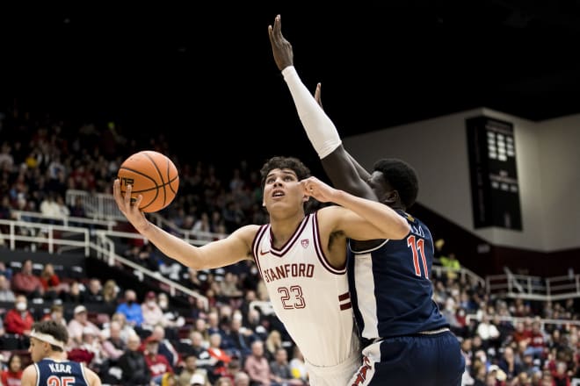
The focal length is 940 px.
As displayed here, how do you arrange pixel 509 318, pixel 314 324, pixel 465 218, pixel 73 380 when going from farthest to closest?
1. pixel 465 218
2. pixel 509 318
3. pixel 73 380
4. pixel 314 324

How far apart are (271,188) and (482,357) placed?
1258 cm

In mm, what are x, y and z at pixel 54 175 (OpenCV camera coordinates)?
(-5038, -385, 20125)

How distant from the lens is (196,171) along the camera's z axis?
25.3 metres

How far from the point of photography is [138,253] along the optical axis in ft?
59.2

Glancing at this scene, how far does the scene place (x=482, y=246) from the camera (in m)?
27.6

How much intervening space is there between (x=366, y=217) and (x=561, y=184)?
85.4 ft

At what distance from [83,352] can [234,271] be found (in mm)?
8347

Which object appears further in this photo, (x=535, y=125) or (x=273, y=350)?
(x=535, y=125)

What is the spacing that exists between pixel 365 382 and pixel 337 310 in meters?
0.38

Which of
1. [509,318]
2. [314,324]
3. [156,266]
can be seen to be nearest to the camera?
[314,324]

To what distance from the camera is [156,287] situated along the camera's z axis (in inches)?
658

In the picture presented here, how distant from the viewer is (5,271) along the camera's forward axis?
14.5 metres

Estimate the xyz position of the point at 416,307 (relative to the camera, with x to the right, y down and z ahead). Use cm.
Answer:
(62, 56, 459)

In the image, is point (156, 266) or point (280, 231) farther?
point (156, 266)

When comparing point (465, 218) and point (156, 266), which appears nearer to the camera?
point (156, 266)

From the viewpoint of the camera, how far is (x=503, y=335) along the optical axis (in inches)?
790

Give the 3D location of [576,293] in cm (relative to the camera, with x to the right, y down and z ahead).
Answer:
(828, 291, 2728)

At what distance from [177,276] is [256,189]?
9.43 meters

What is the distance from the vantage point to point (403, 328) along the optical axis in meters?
4.52

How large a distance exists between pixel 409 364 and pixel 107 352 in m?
8.73

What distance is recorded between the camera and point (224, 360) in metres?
13.4

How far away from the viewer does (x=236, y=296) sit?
56.8 ft
